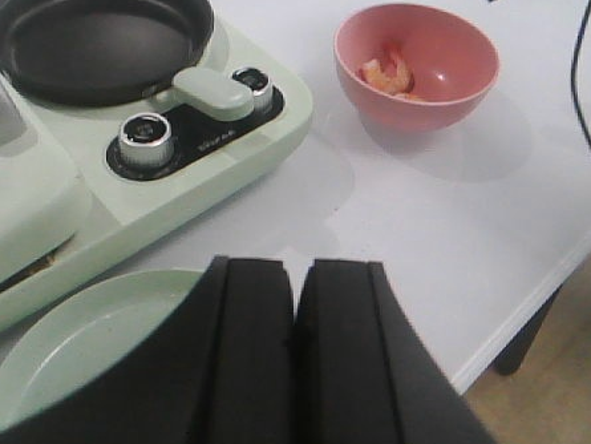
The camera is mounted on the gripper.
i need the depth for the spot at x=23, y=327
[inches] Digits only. 15.6
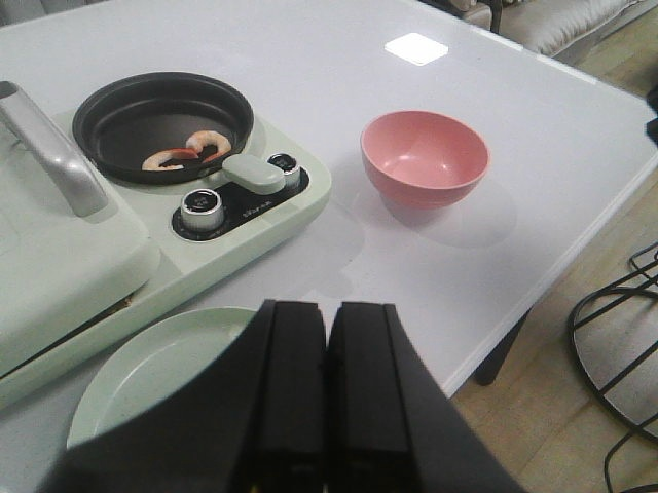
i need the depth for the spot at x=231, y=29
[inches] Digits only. 31.5
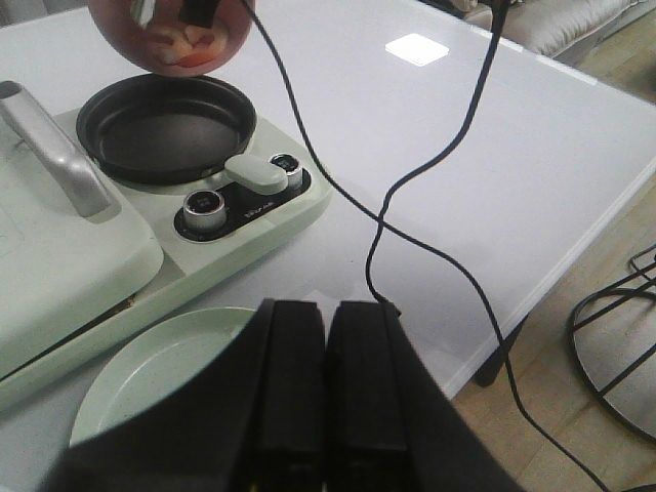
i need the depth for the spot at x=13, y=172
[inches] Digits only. 14.6
